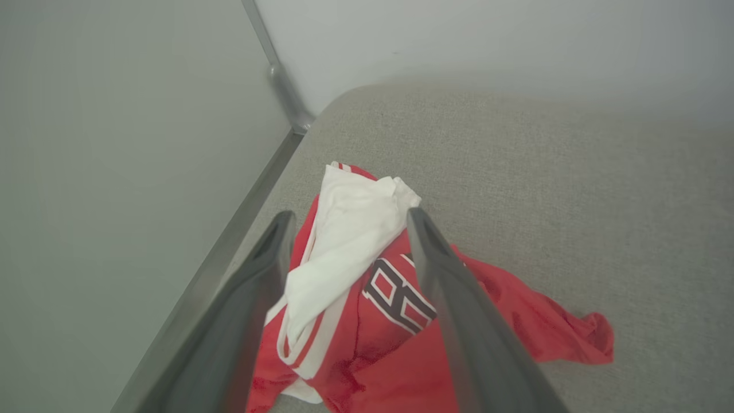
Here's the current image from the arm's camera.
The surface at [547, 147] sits 30.7cm from the camera.
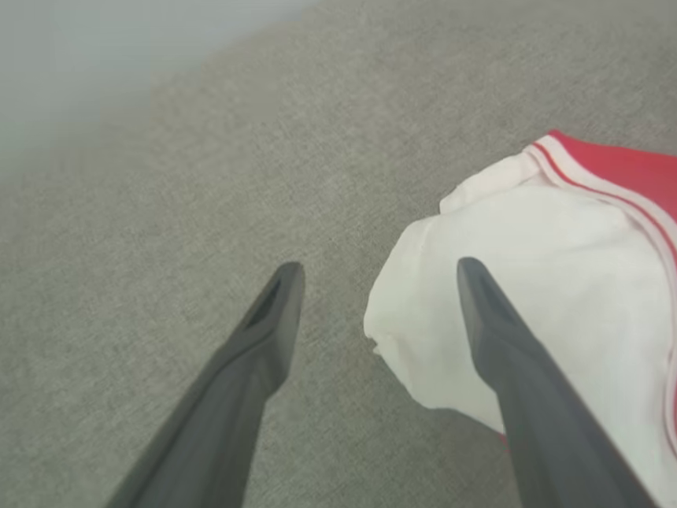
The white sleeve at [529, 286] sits 12.3cm from the camera.
